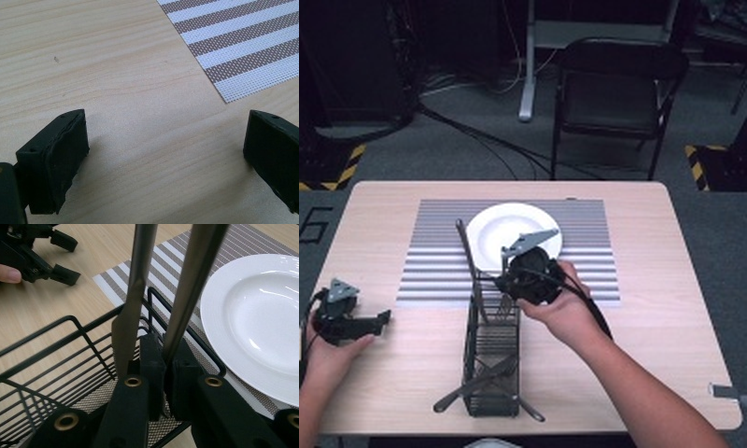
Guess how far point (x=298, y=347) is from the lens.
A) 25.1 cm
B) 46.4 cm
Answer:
A) 25.1 cm
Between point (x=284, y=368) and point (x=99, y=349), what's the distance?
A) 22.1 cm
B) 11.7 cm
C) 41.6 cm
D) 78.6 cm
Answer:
A) 22.1 cm
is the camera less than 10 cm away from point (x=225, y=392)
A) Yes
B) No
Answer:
A) Yes
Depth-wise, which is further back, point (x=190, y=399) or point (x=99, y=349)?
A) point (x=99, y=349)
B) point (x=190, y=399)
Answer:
A) point (x=99, y=349)
